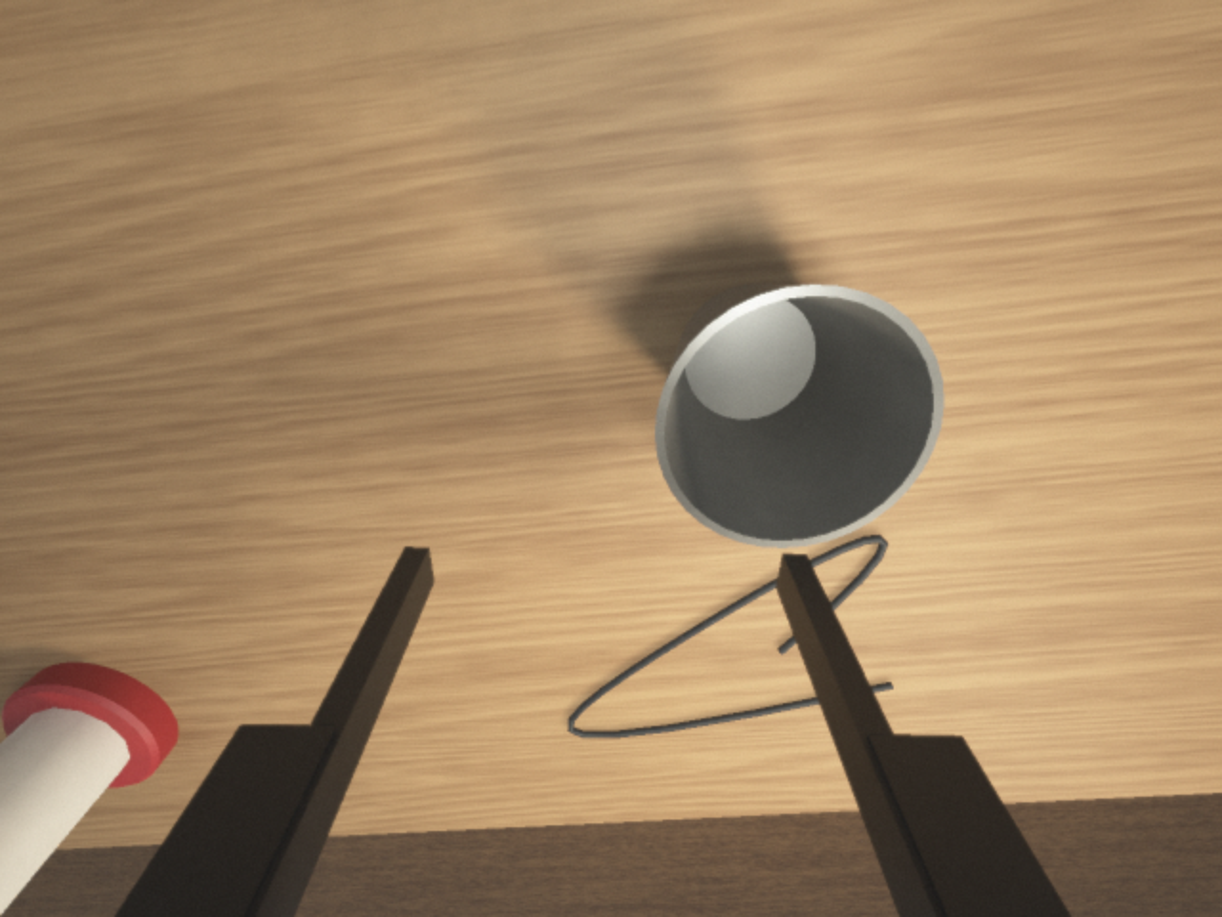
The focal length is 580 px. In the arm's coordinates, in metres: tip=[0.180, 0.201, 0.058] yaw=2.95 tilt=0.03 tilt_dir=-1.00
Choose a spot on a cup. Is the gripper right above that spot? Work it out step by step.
Cup: at (797, 413)
Where the gripper would land: (615, 393)
Gap right in the picture ≈ 0.079 m
Gap up in the picture ≈ -0.001 m
Picture right, in the arm's axes = (cos(yaw), sin(yaw)) = (cos(2.95), sin(2.95)) = (-0.982, 0.190)
Picture up, in the arm's axes = (-sin(yaw), cos(yaw)) = (-0.190, -0.982)
Move = gap right × picture right + gap up × picture up = 0.079 × (-0.982, 0.190) + (-0.001) × (-0.190, -0.982) = (-0.077, 0.016) m
Goal = tip + move = (0.180, 0.201) + (-0.077, 0.016) = (0.103, 0.217) m
Distance to move = √((-0.077)² + 0.016²) = 0.079 m
Lined up (within 0.02 m)? 0.079 ≥ 0.02, so no
